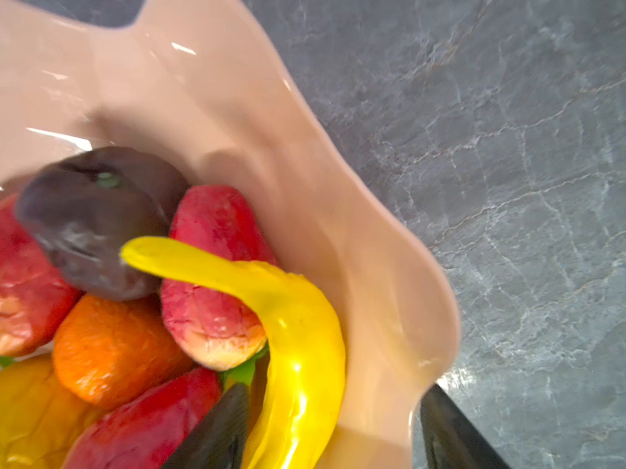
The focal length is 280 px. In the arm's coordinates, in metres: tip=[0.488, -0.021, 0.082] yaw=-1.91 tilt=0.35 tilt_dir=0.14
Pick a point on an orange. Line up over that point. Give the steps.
Orange: at (117, 355)
Going straight down, the gripper lands at: (337, 366)
Error right in the image ≈ -0.091 m
Error up in the image ≈ 0.002 m
Image right, in the arm's axes = (cos(yaw), sin(yaw)) = (cos(-1.91), sin(-1.91)) = (-0.333, -0.943)
Image up, in the arm's axes = (-sin(yaw), cos(yaw)) = (0.943, -0.333)
Move = error right × image right + error up × image up = -0.091 × (-0.333, -0.943) + 0.002 × (0.943, -0.333) = (0.032, 0.085) m
Target = tip + move = (0.488, -0.021) + (0.032, 0.085) = (0.520, 0.064) m
Length of the move = √(0.032² + 0.085²) = 0.091 m
Lined up before the move (within 0.02 m)? 0.091 ≥ 0.02, so no
